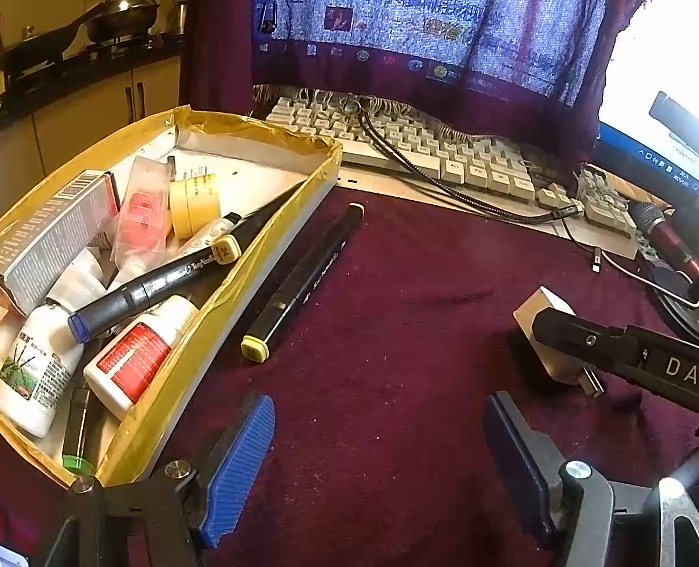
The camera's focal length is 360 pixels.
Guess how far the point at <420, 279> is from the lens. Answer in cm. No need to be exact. 22 cm.
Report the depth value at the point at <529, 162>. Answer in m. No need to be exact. 0.34 m.
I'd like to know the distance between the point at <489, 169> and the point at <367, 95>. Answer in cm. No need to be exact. 15 cm.
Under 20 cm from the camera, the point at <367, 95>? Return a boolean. False
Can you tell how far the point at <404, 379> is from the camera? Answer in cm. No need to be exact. 17 cm.
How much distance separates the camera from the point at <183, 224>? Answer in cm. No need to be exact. 20 cm.
